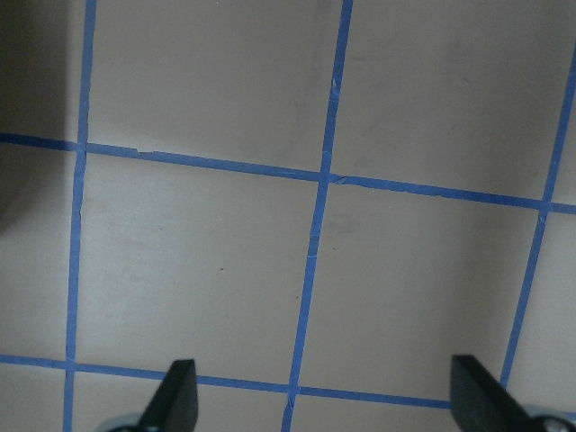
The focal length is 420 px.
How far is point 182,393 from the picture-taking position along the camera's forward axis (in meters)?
0.128

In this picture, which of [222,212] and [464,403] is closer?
[464,403]

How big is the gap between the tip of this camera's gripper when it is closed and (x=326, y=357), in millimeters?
340

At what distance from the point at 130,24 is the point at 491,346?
525 mm

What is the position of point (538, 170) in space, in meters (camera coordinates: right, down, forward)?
(0.269, -0.049, 0.452)

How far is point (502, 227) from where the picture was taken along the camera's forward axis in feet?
1.514

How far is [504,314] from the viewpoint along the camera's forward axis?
1.572 feet

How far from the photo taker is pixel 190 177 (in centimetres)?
44.3

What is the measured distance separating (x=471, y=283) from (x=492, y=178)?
11.9 centimetres

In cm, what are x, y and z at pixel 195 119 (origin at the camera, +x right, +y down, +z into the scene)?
(-9.7, -10.0, 43.2)

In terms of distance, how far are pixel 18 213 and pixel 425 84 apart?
17.67 inches

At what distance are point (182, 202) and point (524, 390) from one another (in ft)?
1.493

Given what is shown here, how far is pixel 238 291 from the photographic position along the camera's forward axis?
466 millimetres

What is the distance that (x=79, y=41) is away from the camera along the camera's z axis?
1.363 ft

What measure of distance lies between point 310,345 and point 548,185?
0.316m

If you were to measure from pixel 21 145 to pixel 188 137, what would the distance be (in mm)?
173

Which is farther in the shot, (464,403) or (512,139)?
(512,139)

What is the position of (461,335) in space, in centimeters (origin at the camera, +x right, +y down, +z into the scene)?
(19.7, 13.7, 48.2)

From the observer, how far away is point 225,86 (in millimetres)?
428

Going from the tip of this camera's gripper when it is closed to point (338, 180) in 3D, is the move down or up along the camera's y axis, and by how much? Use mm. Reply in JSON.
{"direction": "up", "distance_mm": 96}

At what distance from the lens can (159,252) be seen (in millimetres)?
455

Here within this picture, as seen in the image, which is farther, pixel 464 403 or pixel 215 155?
pixel 215 155

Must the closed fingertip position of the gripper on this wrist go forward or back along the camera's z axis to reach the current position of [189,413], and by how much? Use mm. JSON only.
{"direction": "back", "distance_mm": 24}

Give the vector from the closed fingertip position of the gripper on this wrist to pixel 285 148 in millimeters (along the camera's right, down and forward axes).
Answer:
(-16, -129, 280)

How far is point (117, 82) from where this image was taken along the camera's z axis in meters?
0.424
